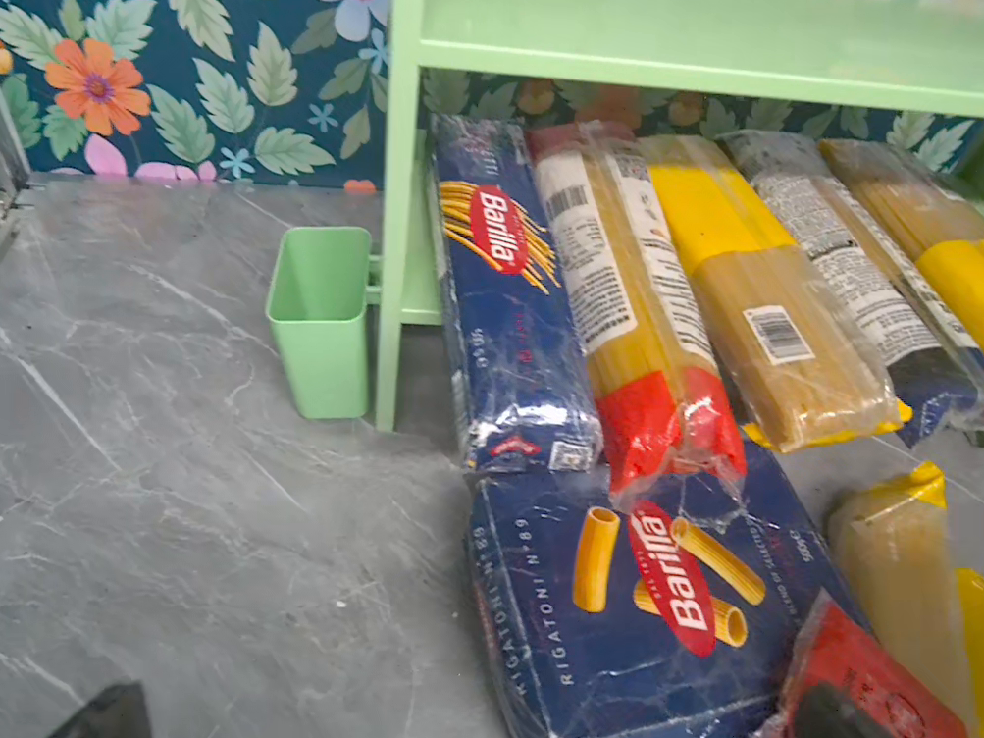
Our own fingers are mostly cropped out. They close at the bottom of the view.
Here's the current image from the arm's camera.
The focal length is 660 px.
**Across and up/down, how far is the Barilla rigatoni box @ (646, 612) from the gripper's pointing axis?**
right by 0.096 m, down by 0.191 m

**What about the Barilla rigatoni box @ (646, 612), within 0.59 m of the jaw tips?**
yes

